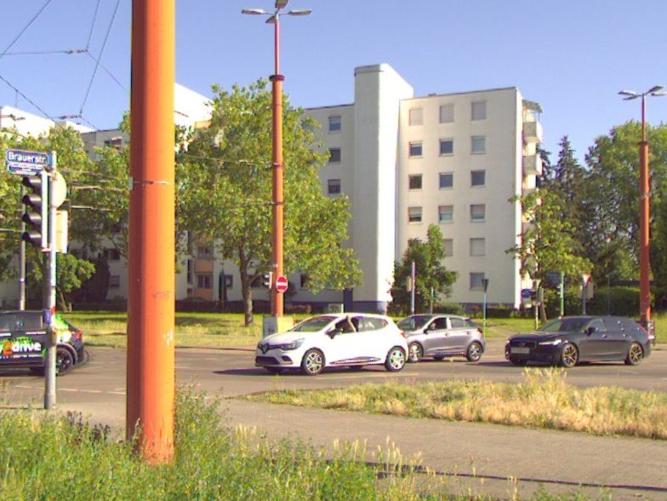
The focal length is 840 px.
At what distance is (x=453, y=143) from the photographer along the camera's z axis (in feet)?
245

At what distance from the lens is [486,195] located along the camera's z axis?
7353cm

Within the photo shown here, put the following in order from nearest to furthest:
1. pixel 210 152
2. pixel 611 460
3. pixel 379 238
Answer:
pixel 611 460
pixel 210 152
pixel 379 238

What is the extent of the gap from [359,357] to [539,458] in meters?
12.4

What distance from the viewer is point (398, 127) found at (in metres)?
76.3

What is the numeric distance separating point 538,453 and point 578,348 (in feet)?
55.6

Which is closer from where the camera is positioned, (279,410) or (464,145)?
(279,410)

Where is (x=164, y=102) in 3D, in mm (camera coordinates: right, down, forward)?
(-1563, -1311, 7664)

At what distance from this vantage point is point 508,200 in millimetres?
72963

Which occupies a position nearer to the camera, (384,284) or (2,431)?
(2,431)

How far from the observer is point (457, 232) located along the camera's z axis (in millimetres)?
74140

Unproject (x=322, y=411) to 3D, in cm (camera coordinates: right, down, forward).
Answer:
(-19, 217, 1181)

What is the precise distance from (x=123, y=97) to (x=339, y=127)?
71033 millimetres

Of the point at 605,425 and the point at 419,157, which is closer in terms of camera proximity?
the point at 605,425

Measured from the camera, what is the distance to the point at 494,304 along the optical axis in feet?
222

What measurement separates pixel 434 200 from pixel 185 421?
227 ft

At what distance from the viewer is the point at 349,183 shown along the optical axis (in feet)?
254

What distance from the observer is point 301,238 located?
187 ft

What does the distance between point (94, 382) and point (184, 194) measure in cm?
3773

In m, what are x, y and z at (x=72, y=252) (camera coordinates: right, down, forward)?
(-22.91, 0.11, 71.18)

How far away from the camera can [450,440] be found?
9.70m

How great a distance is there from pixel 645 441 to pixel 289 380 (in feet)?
25.0

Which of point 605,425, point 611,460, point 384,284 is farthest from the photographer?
point 384,284
